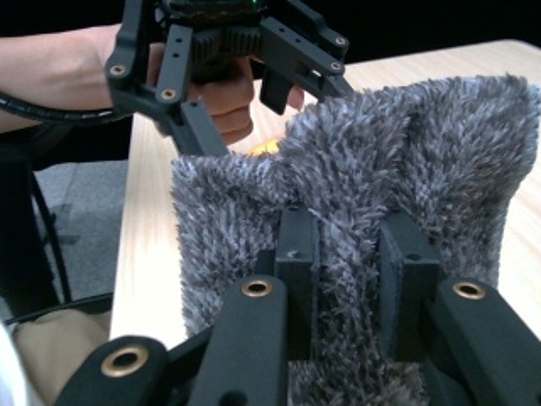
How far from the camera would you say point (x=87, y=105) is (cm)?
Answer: 28.3 centimeters
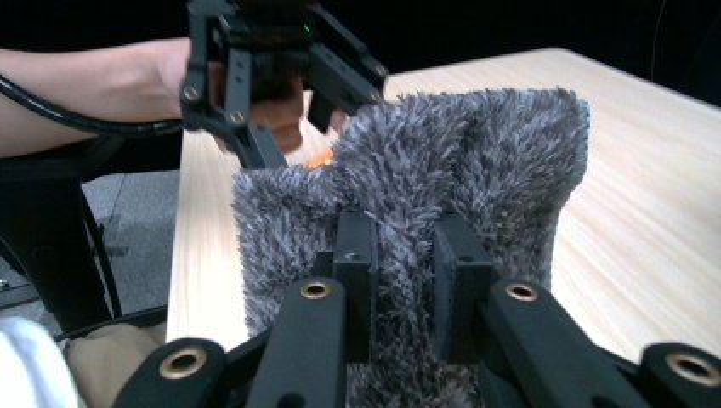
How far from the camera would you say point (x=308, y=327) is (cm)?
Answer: 5.9 centimeters
